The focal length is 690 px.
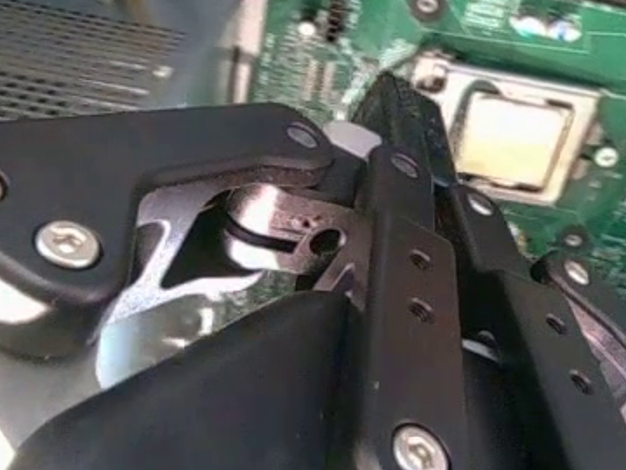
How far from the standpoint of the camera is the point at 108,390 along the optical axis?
2.74 inches

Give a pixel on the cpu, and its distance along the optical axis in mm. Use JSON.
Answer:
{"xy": [520, 143], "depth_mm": 225}

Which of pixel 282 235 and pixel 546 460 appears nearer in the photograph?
pixel 546 460

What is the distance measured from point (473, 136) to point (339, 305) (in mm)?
148

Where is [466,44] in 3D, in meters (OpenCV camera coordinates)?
(0.049, -0.061, 0.213)

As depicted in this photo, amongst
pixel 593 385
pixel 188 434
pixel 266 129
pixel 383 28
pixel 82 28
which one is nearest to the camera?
pixel 188 434

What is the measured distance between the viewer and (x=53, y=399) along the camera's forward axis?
0.072m

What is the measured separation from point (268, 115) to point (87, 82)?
0.059 metres

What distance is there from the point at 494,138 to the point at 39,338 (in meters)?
0.181

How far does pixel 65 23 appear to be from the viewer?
180 mm

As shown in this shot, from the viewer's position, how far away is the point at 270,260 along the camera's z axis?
0.117 m

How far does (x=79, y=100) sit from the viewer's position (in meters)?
0.148

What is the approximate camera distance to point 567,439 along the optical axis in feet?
0.258

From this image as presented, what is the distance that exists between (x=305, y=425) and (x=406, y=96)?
99 millimetres

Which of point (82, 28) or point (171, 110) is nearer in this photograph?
point (171, 110)

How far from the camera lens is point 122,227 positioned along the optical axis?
0.080m

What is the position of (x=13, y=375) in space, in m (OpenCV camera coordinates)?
(-0.030, 0.014, 0.072)

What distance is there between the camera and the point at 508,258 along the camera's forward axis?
0.117 meters
